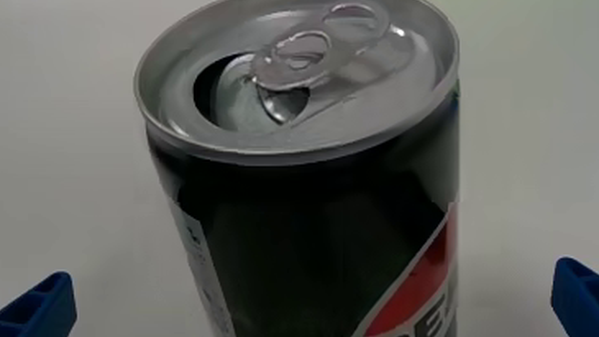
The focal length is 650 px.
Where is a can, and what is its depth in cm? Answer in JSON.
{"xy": [312, 180], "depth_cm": 9.0}
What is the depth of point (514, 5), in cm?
32.7
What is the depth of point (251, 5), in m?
0.124
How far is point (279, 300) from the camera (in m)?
0.102
